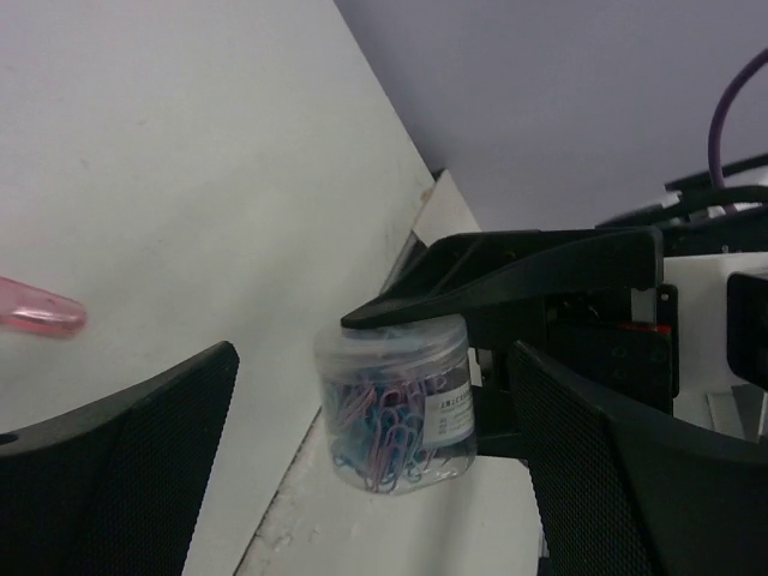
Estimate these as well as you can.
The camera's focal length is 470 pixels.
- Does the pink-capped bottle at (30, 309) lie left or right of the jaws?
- Left
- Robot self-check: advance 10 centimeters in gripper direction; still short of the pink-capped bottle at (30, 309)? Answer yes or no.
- No
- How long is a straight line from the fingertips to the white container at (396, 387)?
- 0.5 inches
